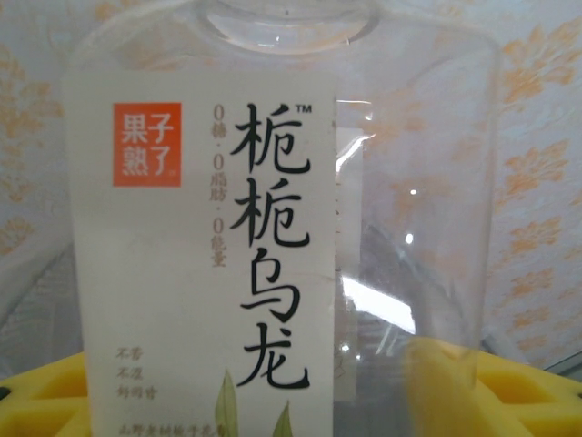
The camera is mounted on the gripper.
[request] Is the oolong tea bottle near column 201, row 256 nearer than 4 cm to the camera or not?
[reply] No
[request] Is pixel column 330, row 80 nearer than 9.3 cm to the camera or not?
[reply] Yes
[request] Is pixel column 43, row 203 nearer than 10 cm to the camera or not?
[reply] No
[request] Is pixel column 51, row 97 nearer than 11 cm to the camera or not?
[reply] No
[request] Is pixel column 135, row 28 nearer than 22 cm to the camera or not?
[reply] Yes
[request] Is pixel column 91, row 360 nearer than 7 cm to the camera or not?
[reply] Yes
